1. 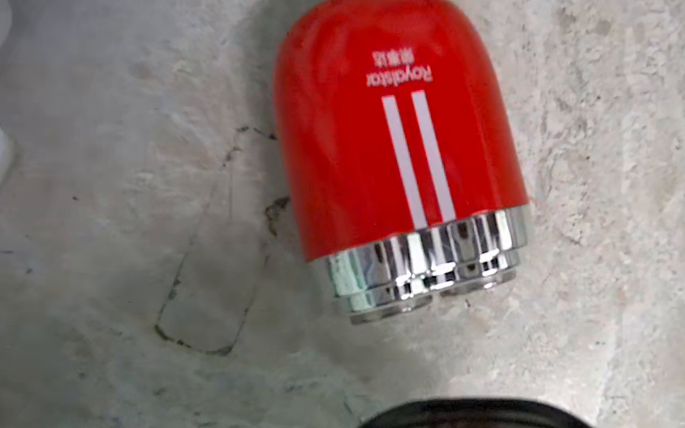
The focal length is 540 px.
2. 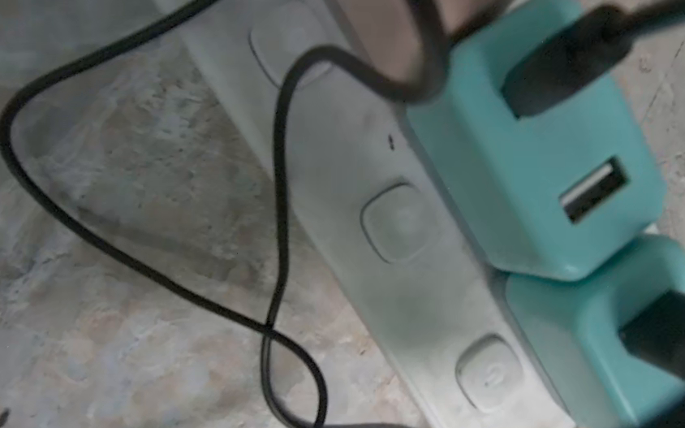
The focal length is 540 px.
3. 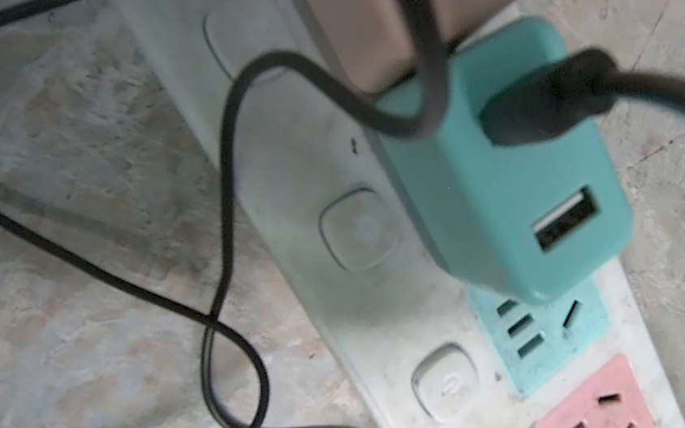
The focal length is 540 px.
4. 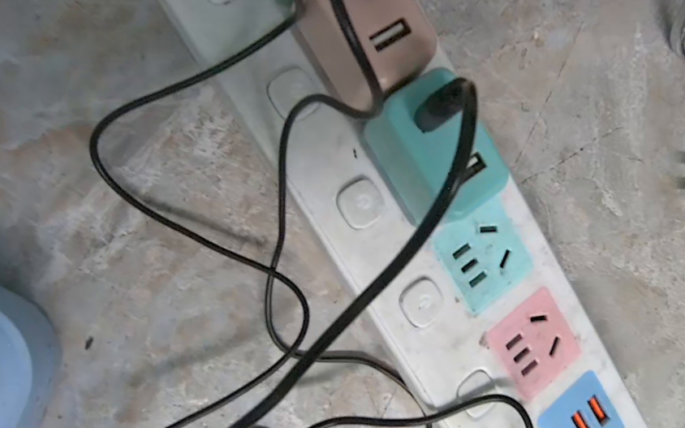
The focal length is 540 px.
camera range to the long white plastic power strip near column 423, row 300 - 21 centimetres.
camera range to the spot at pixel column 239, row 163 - 23 centimetres.
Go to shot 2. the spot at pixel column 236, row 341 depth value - 16 centimetres.
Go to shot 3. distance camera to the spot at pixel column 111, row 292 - 15 centimetres.
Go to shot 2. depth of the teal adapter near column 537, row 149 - 8 centimetres.
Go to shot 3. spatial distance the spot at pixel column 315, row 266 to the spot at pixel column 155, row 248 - 4 centimetres.
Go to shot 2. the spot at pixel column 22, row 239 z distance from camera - 15 centimetres.
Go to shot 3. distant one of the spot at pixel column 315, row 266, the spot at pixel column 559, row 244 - The spot at pixel column 315, row 266.
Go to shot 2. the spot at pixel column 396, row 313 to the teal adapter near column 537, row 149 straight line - 6 centimetres.
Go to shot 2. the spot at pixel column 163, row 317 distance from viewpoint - 16 centimetres.
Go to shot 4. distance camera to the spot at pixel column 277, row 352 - 23 centimetres.
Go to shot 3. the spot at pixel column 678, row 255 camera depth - 18 centimetres.
